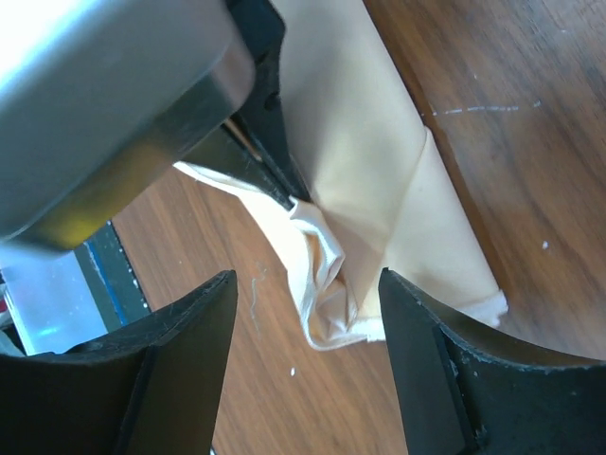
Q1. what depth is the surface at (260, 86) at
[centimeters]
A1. approximately 12.2 cm

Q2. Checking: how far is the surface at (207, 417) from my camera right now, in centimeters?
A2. approximately 10.7 cm

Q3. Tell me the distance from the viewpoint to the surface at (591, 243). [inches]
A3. approximately 5.2 in

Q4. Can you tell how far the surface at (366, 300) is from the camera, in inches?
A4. approximately 7.4 in

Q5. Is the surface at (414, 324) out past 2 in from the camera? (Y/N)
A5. Y

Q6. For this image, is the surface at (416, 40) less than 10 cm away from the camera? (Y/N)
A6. N

